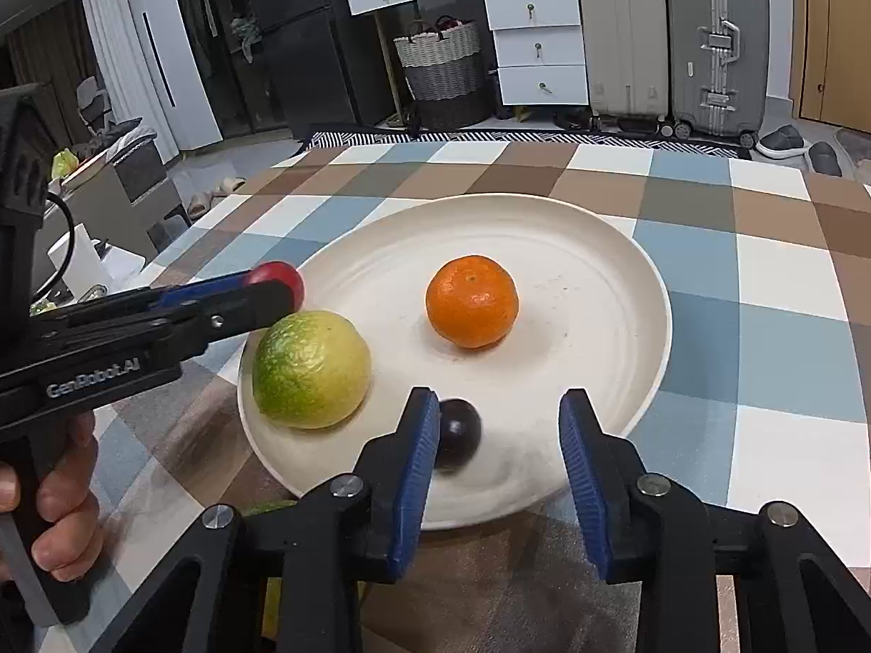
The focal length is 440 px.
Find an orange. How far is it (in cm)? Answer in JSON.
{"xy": [473, 301], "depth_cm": 18.1}
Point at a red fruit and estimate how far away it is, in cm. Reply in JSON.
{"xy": [278, 276], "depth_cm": 18.0}
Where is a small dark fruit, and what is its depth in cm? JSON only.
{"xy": [457, 434], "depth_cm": 14.3}
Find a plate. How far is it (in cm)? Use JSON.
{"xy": [620, 303], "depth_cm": 20.2}
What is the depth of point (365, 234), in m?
0.255
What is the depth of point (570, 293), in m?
0.218
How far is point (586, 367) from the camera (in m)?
0.183
